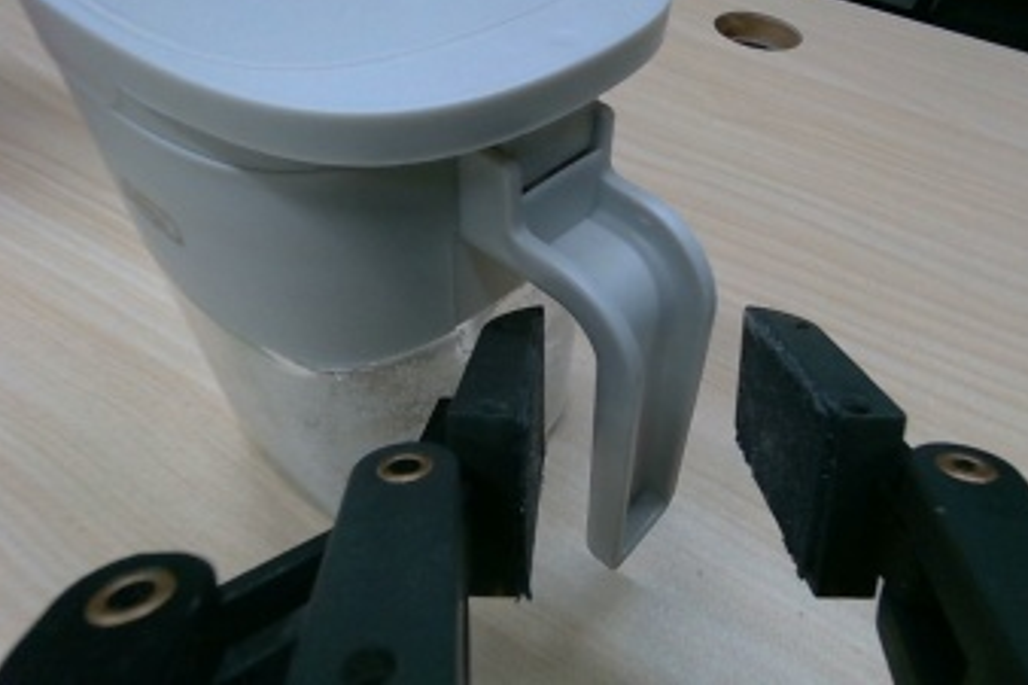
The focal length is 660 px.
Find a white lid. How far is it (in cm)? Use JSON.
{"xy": [339, 59], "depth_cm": 7.7}
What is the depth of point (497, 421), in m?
0.071
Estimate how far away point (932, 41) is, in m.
0.379
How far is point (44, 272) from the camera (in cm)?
19.8
